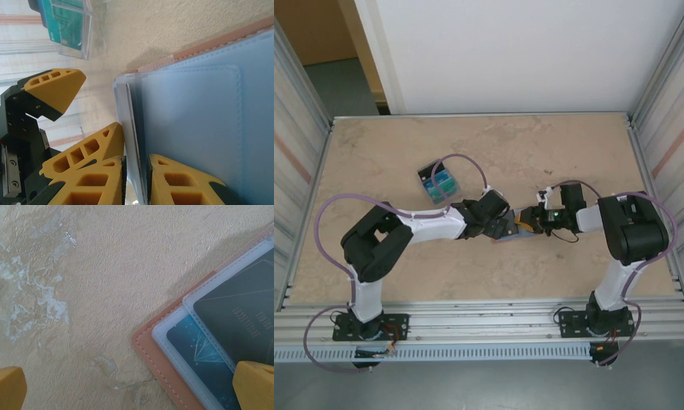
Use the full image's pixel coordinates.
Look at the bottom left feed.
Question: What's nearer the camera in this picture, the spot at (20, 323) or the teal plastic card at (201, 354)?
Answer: teal plastic card at (201, 354)

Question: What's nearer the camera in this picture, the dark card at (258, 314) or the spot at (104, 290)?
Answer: dark card at (258, 314)

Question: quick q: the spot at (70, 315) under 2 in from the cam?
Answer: no

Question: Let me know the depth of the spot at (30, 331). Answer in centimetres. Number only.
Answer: 12.2

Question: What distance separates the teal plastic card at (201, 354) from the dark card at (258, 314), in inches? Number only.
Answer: 1.3

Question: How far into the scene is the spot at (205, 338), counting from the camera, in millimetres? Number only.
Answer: 102

